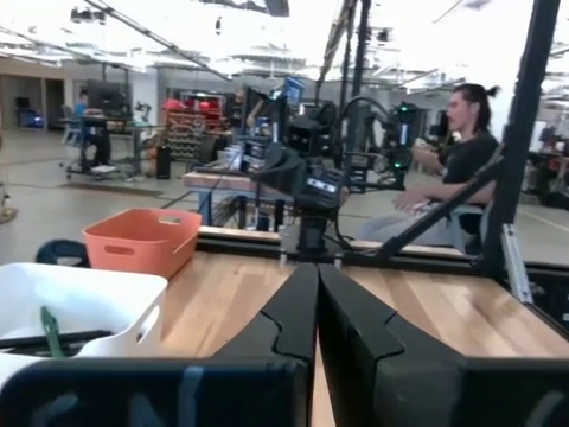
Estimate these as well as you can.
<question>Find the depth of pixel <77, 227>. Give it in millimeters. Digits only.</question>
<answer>3449</answer>
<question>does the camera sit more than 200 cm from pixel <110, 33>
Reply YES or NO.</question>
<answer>YES</answer>
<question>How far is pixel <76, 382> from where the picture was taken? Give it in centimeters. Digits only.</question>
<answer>3.4</answer>
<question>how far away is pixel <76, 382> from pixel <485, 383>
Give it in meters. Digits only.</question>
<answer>0.038</answer>
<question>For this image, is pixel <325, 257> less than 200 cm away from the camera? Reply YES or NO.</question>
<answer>YES</answer>
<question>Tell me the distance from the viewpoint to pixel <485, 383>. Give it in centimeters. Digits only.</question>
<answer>3.5</answer>
